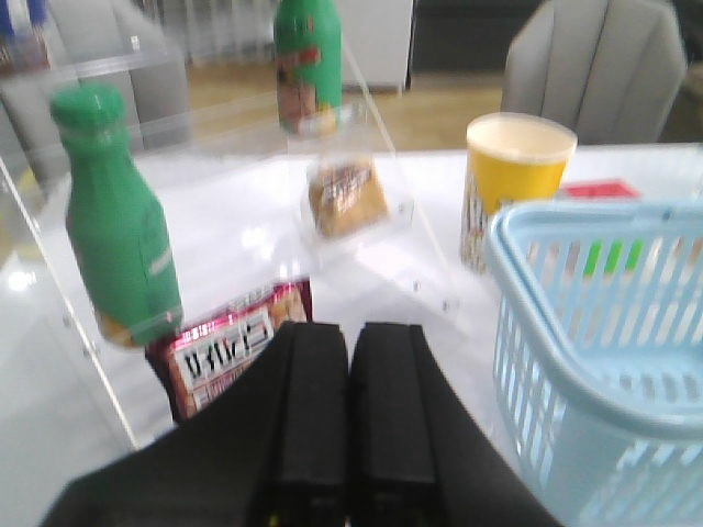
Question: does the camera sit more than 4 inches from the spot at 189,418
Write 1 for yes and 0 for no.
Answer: 0

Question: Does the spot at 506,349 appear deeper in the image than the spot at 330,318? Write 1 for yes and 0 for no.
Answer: 0

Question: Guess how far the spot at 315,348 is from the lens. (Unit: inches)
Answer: The spot at 315,348 sits about 4.0 inches away.

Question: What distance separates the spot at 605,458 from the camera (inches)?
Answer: Maybe 13.5 inches.

